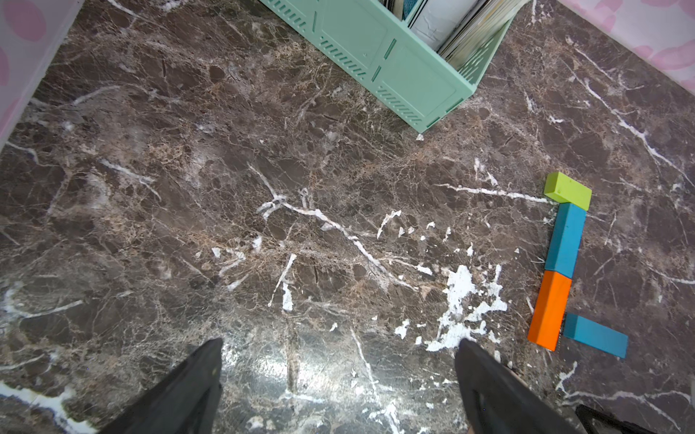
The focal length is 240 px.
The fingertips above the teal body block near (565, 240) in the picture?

No.

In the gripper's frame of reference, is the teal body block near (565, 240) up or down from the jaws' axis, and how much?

Move 8.1 centimeters down.

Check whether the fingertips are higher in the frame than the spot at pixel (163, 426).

Yes.

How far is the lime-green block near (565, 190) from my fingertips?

About 38.8 centimeters straight-line.

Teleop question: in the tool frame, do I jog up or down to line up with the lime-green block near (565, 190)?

Go down.

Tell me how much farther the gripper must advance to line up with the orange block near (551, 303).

Roughly 16.4 centimeters ahead of the tips.

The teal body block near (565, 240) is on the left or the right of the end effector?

Hmm, right.

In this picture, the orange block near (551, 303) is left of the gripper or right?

Confirmed: right.

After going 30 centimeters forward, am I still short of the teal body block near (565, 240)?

no

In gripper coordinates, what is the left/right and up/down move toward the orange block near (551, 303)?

Go 26.7 centimeters right and 14.1 centimeters down.

